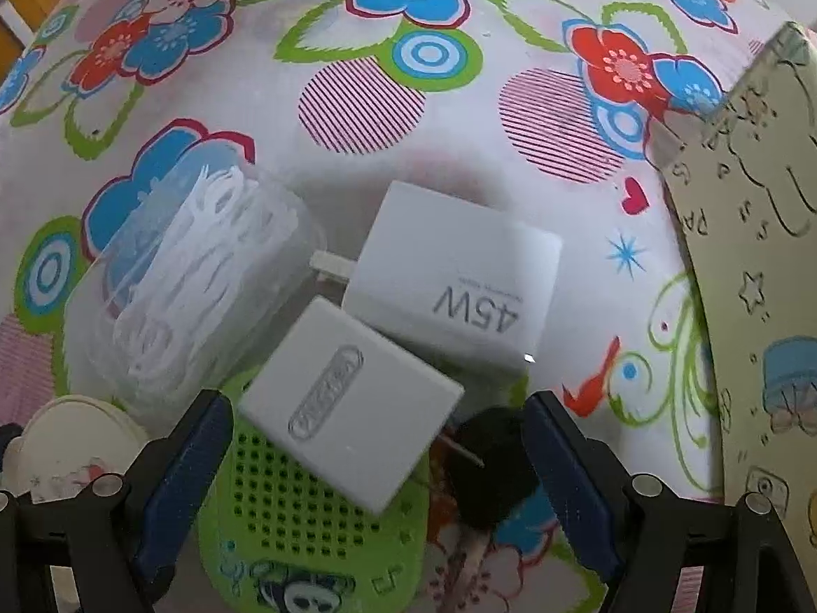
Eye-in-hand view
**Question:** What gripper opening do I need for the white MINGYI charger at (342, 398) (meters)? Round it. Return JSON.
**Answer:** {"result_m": 0.04}

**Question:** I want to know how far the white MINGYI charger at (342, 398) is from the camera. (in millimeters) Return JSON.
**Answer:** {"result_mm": 102}

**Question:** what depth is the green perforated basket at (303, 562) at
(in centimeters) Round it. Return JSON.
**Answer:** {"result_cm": 11}

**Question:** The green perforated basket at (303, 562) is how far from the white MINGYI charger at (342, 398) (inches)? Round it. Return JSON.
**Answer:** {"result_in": 2}

